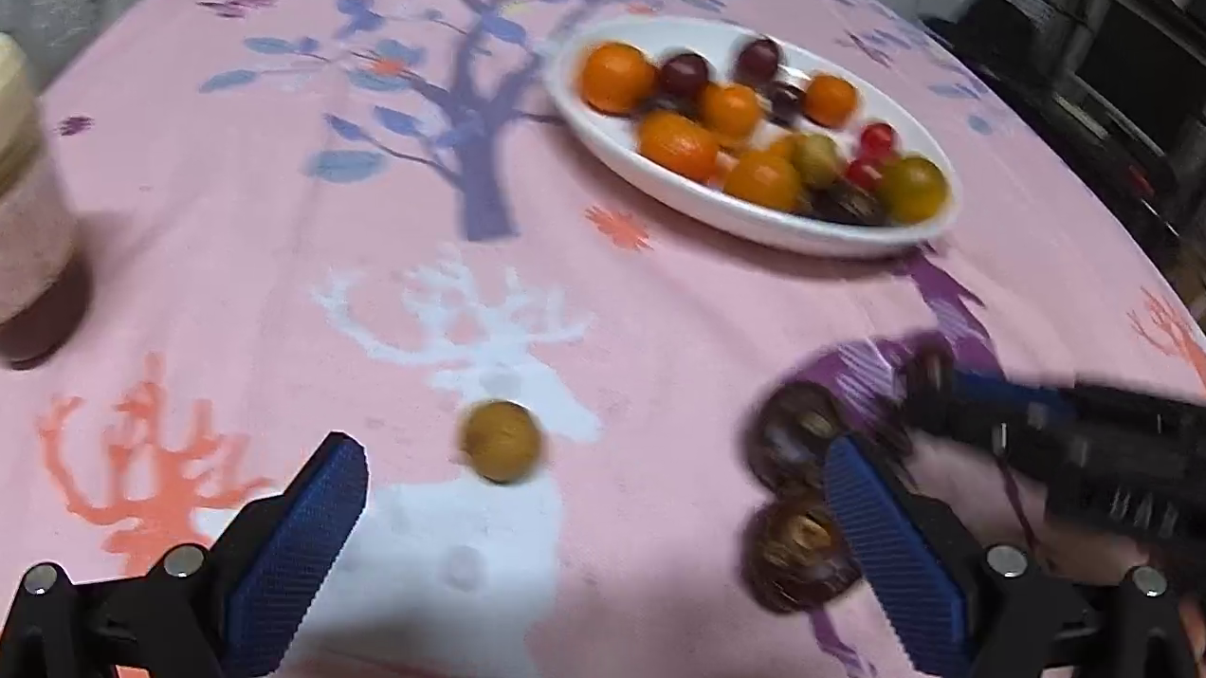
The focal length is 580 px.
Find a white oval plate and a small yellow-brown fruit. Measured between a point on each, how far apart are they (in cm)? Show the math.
White oval plate: pixel (793, 222), depth: about 23.0 cm
Small yellow-brown fruit: pixel (500, 440), depth: about 16.4 cm
Difference across the image: about 13.0 cm
Depth difference = 23.0 - 16.4 = 6.6 cm
Straight-line distance = sqrt(difference across the image^2 + depth difference^2) = sqrt(13.0^2 + 6.6^2) = 14.6 cm
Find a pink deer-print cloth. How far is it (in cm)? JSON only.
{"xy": [433, 245], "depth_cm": 24.0}
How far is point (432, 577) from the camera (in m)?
0.146
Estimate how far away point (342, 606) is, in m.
0.133
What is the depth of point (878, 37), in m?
0.583
